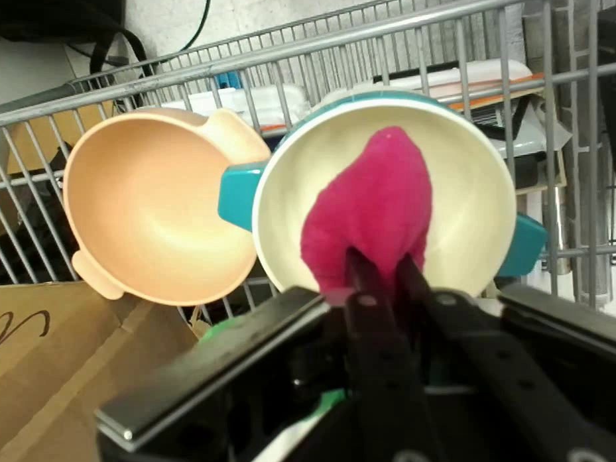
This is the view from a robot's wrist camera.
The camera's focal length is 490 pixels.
How far does the peach bowl at pixel column 159, row 205 lie from the point of view of this shot?
A: 98.1 cm B: 32.3 cm C: 171.0 cm D: 56.3 cm
B: 32.3 cm
How much is the distance from the peach bowl at pixel column 159, row 205 to the point at column 370, row 71?
A: 33.3 cm B: 259.7 cm C: 130.9 cm D: 66.0 cm
D: 66.0 cm
Could you estimate how far the point at column 521, row 311 is from the camera?
A: 5.9 cm B: 2.9 cm C: 12.3 cm
C: 12.3 cm
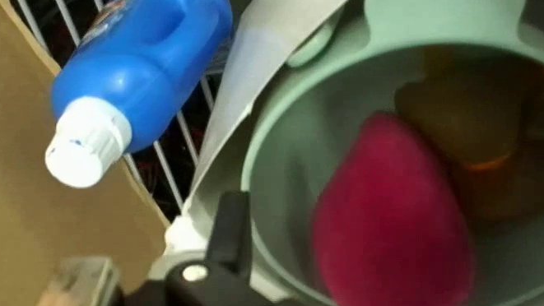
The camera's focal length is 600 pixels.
How far does the pale green pot at pixel column 351, row 93 lie from the point of view of this shot?
A: 12.0 cm B: 6.8 cm C: 21.1 cm D: 3.8 cm
C: 21.1 cm
How much is the distance from the pale green pot at pixel column 351, row 93 to the point at column 169, row 30?
A: 2.7 cm B: 4.9 cm C: 16.2 cm D: 8.9 cm
D: 8.9 cm
Could you estimate how far the point at column 79, row 284 is from the camera?
A: 11.0 cm B: 28.1 cm C: 17.6 cm D: 45.1 cm
A: 11.0 cm
